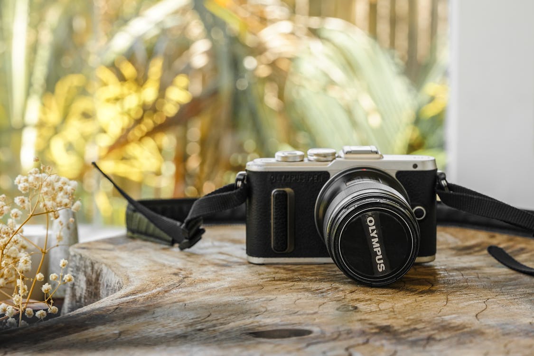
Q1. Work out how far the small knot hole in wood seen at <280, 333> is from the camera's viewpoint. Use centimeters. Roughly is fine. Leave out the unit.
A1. 44

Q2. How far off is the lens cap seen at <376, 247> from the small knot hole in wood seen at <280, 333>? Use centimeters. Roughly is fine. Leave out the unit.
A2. 9

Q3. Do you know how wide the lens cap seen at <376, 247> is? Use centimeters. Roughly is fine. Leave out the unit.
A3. 4

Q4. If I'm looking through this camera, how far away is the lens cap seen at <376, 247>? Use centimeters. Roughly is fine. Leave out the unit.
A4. 49

